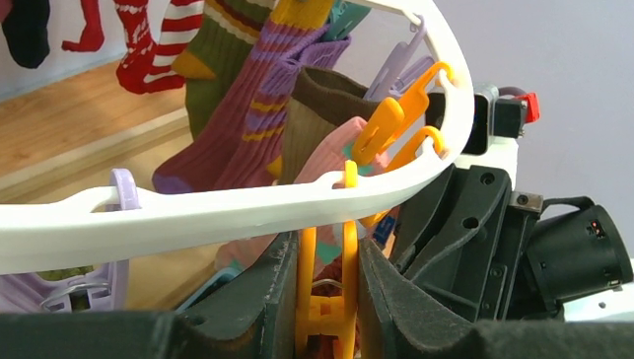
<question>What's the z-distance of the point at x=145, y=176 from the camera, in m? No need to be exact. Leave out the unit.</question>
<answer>0.61</answer>
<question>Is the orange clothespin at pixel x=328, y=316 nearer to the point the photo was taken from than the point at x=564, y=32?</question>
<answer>Yes.</answer>
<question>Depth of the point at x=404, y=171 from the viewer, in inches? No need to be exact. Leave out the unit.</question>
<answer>6</answer>
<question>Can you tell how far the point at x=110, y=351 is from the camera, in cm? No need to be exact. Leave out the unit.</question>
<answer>3</answer>
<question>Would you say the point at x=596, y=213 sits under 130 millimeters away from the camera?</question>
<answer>No.</answer>
